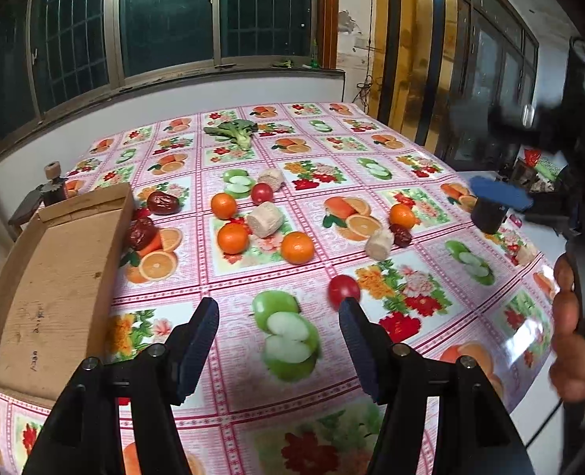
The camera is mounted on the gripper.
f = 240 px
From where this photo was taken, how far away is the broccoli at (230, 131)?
about 49.0 centimetres

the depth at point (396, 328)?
about 19.0 centimetres

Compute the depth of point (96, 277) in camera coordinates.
about 20.4 centimetres

